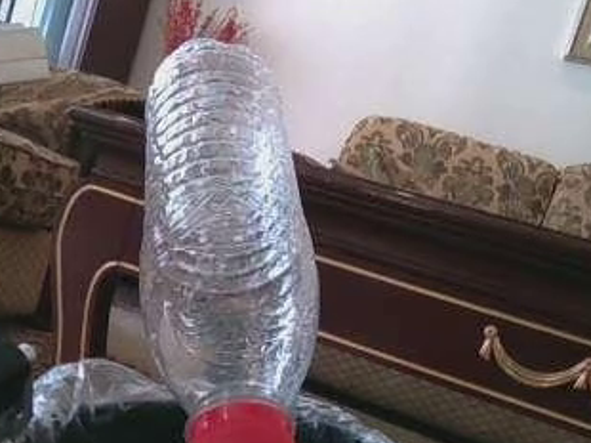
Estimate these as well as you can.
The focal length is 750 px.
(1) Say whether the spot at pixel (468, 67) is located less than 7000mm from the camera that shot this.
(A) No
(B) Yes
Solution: (B)
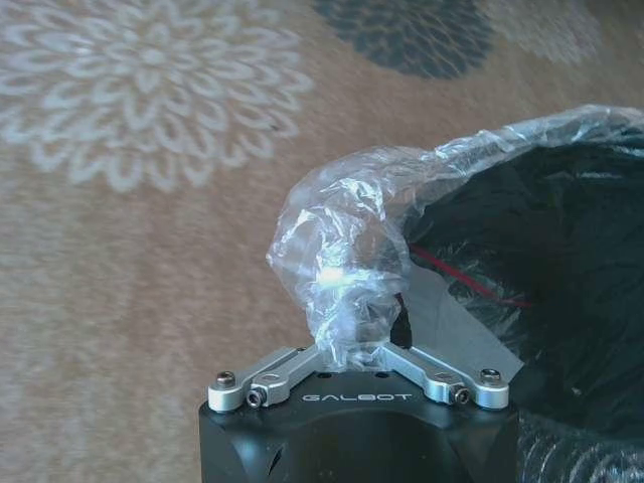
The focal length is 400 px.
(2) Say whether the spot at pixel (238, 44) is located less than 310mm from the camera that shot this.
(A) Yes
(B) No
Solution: (B)
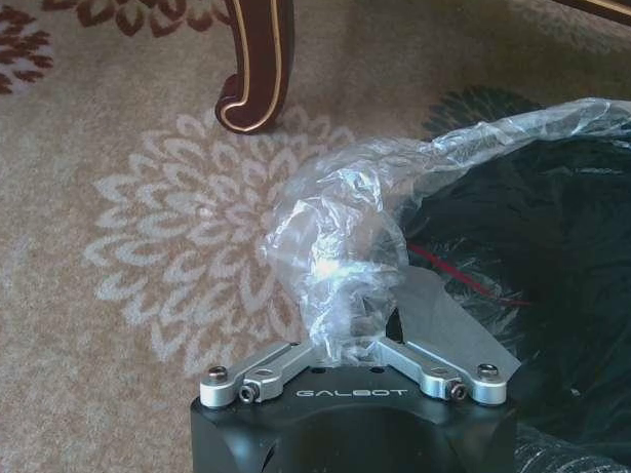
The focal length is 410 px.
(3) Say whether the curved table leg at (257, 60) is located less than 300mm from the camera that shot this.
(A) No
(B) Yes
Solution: (A)
